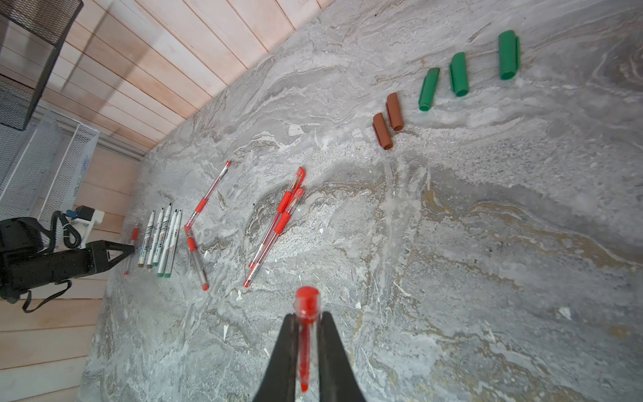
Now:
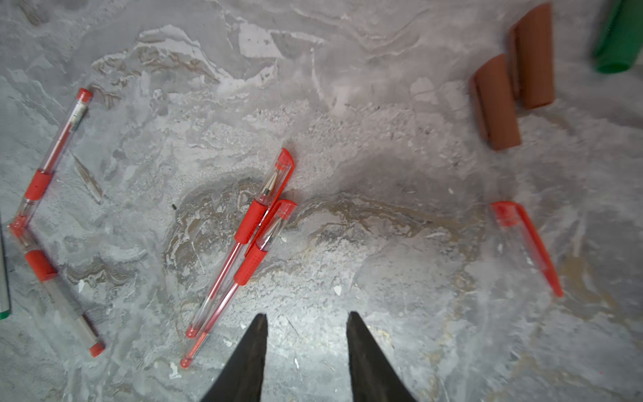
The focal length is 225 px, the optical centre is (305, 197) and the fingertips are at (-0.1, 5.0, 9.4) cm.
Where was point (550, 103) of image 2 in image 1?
[405, 126]
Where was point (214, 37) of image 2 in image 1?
[279, 131]
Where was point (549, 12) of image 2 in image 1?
[395, 95]
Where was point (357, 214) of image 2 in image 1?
[330, 190]
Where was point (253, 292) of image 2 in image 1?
[282, 240]
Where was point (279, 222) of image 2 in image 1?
[296, 199]
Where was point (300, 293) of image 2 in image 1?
[304, 236]
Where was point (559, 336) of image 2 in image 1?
[428, 234]
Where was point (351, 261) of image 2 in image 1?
[327, 214]
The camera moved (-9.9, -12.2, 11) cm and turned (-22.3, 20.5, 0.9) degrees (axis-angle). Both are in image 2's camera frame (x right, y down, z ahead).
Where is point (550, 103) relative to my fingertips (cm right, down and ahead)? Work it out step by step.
Match in image 1: (405, 126)
Lens distortion: small
Without the rotation = (405, 126) rotated by (22.3, -20.5, -0.9) degrees = (327, 22)
Disparity in x = 327 - 550 = -223 px
Pixels from centre = 327 - 305 = 22 px
Depth = (focal length · move right - pixels from centre · move ahead) / disparity = (225 · (-9.9) - 22 · 11) / (-223) = (-2227.5 - 242) / (-223) = -2469.5 / (-223) = 11.1 cm
Right of the camera ≈ 12.2 cm
Down from the camera ≈ -4.4 cm
From the fingertips = (right, down, depth) - fingertips = (12.2, -4.4, 11.1) - (-0.1, 5.0, 9.4) = (12.3, -9.4, 1.7) cm
Between the fingers? no
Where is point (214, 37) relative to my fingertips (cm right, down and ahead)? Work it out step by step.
Match in image 1: (279, 131)
Lens distortion: small
Without the rotation = (279, 131) rotated by (22.3, -20.5, -0.9) degrees = (167, -2)
Disparity in x = 167 - 214 = -47 px
Pixels from centre = 167 - 305 = -138 px
Depth = (focal length · move right - pixels from centre · move ahead) / disparity = (225 · (-9.9) - (-138) · 11) / (-47) = (-2227.5 - (-1518)) / (-47) = -709.5 / (-47) = 15.1 cm
Right of the camera ≈ -6.1 cm
Down from the camera ≈ -10.1 cm
From the fingertips = (right, down, depth) - fingertips = (-6.1, -10.1, 15.1) - (-0.1, 5.0, 9.4) = (-6.0, -15.1, 5.7) cm
Between the fingers? no
